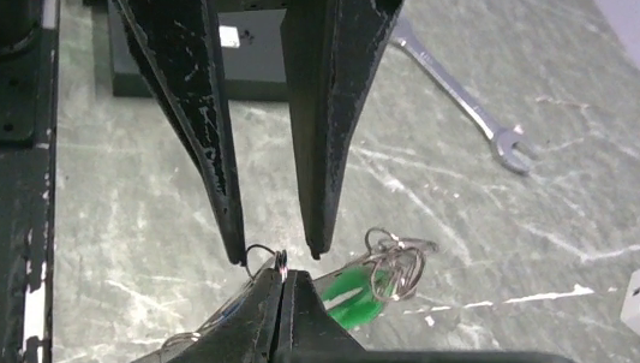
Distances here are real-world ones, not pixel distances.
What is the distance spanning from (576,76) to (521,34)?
0.08 m

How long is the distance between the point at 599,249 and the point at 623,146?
0.17m

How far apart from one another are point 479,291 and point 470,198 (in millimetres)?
90

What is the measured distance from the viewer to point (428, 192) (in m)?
0.46

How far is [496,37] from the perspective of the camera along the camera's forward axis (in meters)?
0.64

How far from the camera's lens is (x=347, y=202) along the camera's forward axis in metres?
0.42

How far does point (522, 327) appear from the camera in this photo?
0.41m

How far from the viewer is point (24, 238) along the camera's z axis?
31.6 cm

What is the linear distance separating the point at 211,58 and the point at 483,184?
41.0 cm

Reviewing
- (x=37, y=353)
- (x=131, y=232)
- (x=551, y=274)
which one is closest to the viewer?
(x=37, y=353)

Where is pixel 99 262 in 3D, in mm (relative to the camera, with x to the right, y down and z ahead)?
(-140, 52, 324)

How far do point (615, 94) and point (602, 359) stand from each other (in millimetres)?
373

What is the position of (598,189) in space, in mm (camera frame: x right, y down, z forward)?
(287, 9, 542)

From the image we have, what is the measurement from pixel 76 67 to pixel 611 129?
1.857 ft

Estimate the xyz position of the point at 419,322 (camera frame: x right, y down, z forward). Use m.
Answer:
(0.073, 0.104, 0.379)

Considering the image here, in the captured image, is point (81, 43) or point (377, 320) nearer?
point (377, 320)

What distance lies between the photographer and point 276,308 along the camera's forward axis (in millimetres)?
109

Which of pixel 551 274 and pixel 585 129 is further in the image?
pixel 585 129

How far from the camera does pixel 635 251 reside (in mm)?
507

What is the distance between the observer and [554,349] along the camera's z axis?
0.41 m

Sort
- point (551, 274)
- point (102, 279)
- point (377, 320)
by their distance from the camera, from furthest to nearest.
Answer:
point (551, 274), point (377, 320), point (102, 279)

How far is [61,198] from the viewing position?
0.34m

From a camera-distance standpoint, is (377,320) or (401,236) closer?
(377,320)
